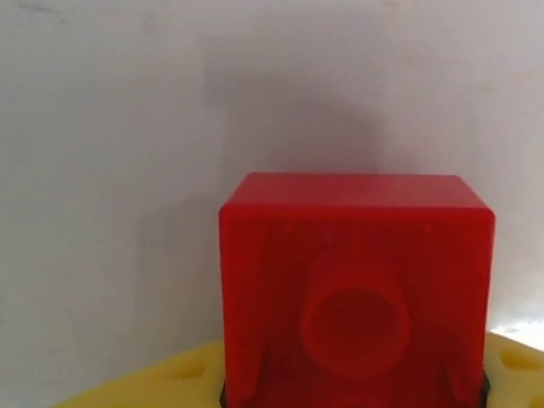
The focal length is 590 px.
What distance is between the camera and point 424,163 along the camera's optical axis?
94 mm

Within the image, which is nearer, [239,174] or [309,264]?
[309,264]

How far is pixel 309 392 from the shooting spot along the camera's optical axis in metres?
0.074

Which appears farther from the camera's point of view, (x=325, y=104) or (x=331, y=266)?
(x=325, y=104)

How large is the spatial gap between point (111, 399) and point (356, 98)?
0.180 feet

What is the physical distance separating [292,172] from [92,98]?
0.034m

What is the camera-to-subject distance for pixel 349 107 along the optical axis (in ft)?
0.304

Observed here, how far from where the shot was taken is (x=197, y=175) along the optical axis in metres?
0.096

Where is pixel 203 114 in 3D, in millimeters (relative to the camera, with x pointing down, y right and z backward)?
(-14, -11, -94)

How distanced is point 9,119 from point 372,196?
59 millimetres

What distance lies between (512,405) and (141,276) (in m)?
0.060

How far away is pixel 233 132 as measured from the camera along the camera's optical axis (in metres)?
0.094

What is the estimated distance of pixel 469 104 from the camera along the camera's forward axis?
92 millimetres

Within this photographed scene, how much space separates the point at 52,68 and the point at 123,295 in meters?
0.038

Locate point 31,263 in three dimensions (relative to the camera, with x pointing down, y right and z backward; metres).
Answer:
(0.009, -0.038, -0.100)

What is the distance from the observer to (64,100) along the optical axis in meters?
0.094

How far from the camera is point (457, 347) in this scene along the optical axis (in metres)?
0.071

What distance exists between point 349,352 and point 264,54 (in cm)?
4.8

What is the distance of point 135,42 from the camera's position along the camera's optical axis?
0.301 ft

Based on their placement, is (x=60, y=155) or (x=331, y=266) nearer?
(x=331, y=266)

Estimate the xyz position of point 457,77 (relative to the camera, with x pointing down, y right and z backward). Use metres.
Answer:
(-0.020, 0.030, -0.091)
